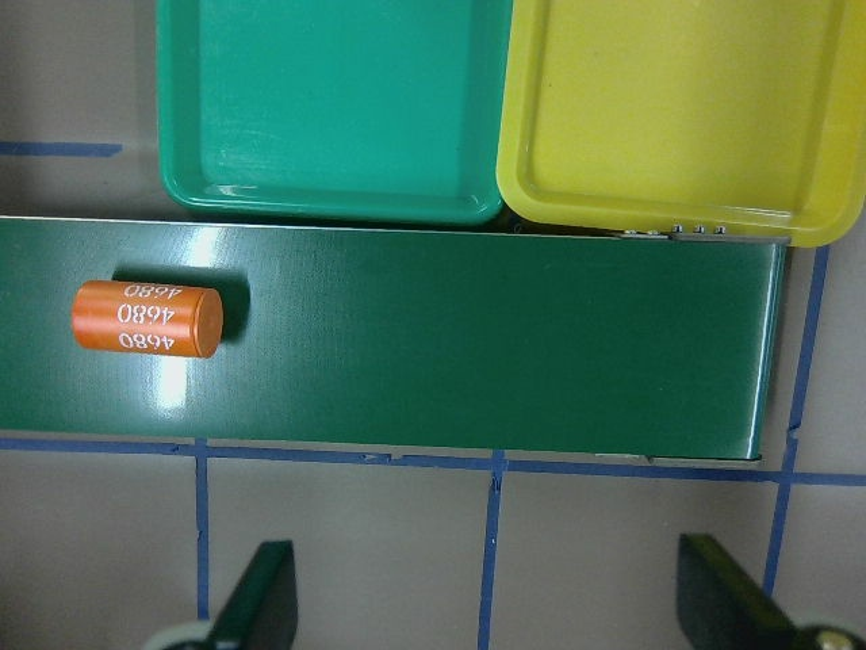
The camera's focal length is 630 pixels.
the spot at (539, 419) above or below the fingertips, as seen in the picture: above
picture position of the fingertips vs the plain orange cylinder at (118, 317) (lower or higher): lower
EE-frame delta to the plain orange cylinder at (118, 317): left 21.4 centimetres, then up 3.6 centimetres, then forward 24.4 centimetres
